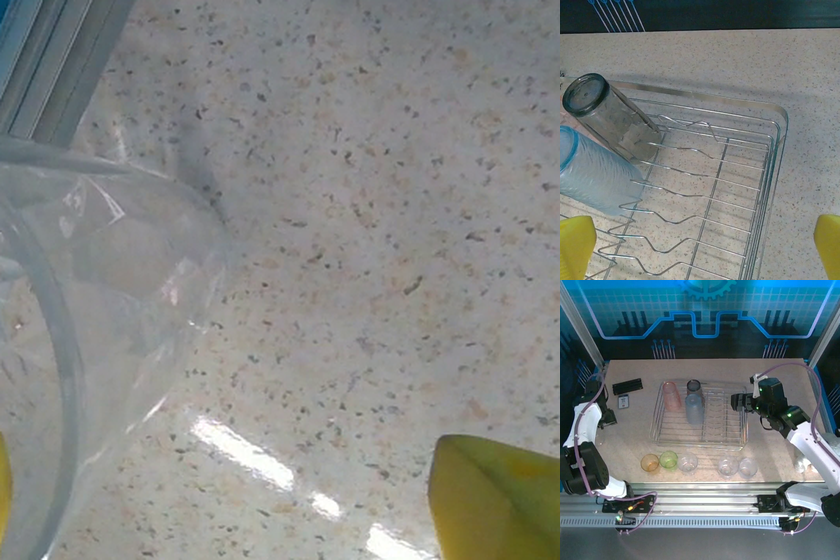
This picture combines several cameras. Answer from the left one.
<question>Calculate the distance from the metal frame rail near <60, 0> to the table near <461, 102>.</question>
<answer>0.146 m</answer>
<question>I'm checking: the table near <461, 102> further than 0.39 m from the camera?</question>
<answer>No</answer>
<question>The spot at pixel <471, 30> and the spot at pixel <165, 518>: how much farther off is the second one?</question>
<answer>0.045 m</answer>
<question>Guess how far the metal frame rail near <60, 0> is from the lens.</question>
<answer>0.212 m</answer>
<question>From the camera, how far is the spot at pixel <316, 472>?</question>
<answer>0.222 m</answer>
<question>If I'm looking through this camera, how far away is the spot at pixel <461, 328>?</question>
<answer>0.206 m</answer>
<question>I'd like to know the distance between the spot at pixel <32, 65> and the spot at pixel <326, 143>.</question>
<answer>0.116 m</answer>
<question>How far from the camera would you say the spot at pixel <32, 65> is?</question>
<answer>0.217 m</answer>
